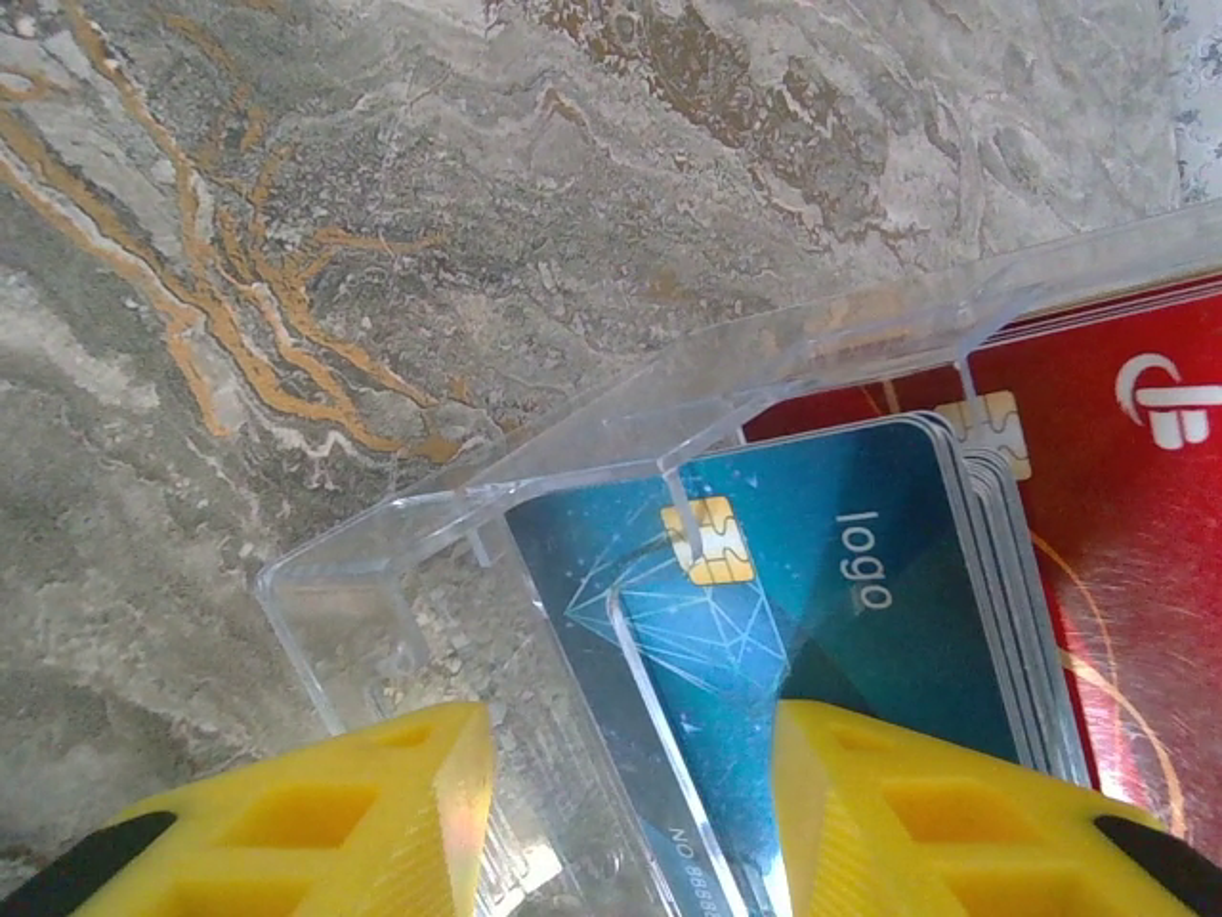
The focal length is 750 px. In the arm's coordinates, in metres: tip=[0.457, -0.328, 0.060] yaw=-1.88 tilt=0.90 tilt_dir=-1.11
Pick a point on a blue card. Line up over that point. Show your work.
Blue card: pixel (829, 591)
Spot straight below the gripper: (584, 729)
Gap right in the picture ~ 0.006 m
Gap up in the picture ~ 0.019 m
Picture right, in the arm's axes = (cos(yaw), sin(yaw)) = (cos(-1.88), sin(-1.88)) = (-0.304, -0.953)
Picture up, in the arm's axes = (-sin(yaw), cos(yaw)) = (0.953, -0.304)
Move = gap right * picture right + gap up * picture up = 0.006 * (-0.304, -0.953) + 0.019 * (0.953, -0.304) = (0.016, -0.011) m
New position = tip + move = (0.457, -0.328) + (0.016, -0.011) = (0.473, -0.339) m
Length of the move = sqrt(0.016**2 + (-0.011)**2) = 0.019 m
Lined up already (within 0.02 m)? 0.019 < 0.02, so yes
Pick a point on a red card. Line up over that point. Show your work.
Red card: pixel (1110, 405)
Spot straight below the gripper: (584, 729)
Gap right in the picture ~ 0.023 m
Gap up in the picture ~ 0.038 m
Picture right, in the arm's axes = (cos(yaw), sin(yaw)) = (cos(-1.88), sin(-1.88)) = (-0.304, -0.953)
Picture up, in the arm's axes = (-sin(yaw), cos(yaw)) = (0.953, -0.304)
Move = gap right * picture right + gap up * picture up = 0.023 * (-0.304, -0.953) + 0.038 * (0.953, -0.304) = (0.029, -0.033) m
New position = tip + move = (0.457, -0.328) + (0.029, -0.033) = (0.486, -0.361) m
Length of the move = sqrt(0.029**2 + (-0.033)**2) = 0.044 m
Lined up already (within 0.02 m)? 0.044 >= 0.02, so no
